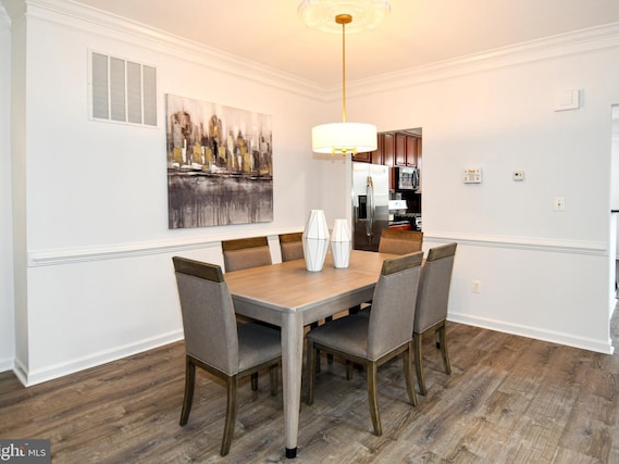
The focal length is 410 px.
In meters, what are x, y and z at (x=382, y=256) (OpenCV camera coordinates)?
(0.60, 0.20, 3.32)

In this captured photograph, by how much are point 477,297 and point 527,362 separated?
91 centimetres

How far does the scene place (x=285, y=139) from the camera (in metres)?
4.43

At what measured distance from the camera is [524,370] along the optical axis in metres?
2.89

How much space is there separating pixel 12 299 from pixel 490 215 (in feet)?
12.9

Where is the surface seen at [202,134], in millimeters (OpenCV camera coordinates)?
(-926, -853, 3590)

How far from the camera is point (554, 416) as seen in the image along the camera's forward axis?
2.27 meters

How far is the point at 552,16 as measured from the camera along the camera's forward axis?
9.37 ft

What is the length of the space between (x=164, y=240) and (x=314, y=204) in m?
1.95

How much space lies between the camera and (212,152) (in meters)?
3.67

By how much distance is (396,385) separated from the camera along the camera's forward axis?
8.85 ft

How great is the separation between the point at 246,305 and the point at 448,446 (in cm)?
124

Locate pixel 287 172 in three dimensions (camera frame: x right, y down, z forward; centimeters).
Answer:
(-23, -65, 447)

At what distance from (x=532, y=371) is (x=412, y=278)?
139 centimetres

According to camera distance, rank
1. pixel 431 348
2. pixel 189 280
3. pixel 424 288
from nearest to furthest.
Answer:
pixel 189 280 < pixel 424 288 < pixel 431 348

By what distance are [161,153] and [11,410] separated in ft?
6.53

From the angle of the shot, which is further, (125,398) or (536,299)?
(536,299)

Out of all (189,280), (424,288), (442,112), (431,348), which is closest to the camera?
(189,280)

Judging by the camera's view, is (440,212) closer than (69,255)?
No

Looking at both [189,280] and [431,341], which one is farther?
[431,341]

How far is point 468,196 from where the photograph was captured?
3.84 metres

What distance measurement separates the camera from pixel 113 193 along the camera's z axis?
311 cm

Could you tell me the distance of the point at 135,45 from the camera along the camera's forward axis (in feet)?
10.3
